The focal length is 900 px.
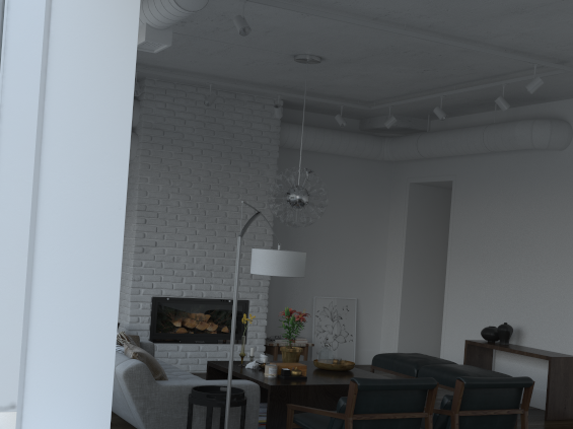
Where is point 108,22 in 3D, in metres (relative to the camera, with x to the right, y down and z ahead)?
(-0.70, -0.76, 3.65)

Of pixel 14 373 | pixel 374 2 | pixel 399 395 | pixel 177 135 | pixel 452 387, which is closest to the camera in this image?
pixel 14 373

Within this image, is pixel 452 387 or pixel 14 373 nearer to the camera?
pixel 14 373

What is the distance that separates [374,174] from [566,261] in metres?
3.53

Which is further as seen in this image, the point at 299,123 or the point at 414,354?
the point at 299,123

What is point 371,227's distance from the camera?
11.9 meters

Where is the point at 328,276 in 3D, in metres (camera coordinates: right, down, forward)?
(0.54, 0.80, 11.62)

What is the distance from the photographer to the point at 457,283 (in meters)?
10.6

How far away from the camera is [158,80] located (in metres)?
10.0

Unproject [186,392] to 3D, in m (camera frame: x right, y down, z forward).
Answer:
(-0.66, 1.19, 5.98)

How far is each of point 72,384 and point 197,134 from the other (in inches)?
269

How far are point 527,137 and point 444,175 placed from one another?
6.57 feet

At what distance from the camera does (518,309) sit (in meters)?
9.57

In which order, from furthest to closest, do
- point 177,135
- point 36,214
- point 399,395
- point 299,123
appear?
point 299,123 > point 177,135 > point 399,395 > point 36,214

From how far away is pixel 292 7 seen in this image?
20.8 ft

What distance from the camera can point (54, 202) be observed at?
3.56 m

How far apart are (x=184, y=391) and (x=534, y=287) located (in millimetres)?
4761

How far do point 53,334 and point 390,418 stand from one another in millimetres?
2873

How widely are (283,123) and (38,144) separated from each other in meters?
7.45

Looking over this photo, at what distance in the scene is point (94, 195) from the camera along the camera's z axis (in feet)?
11.9

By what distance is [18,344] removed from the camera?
4.63m

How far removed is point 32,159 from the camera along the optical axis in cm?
467

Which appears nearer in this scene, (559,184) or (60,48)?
(60,48)
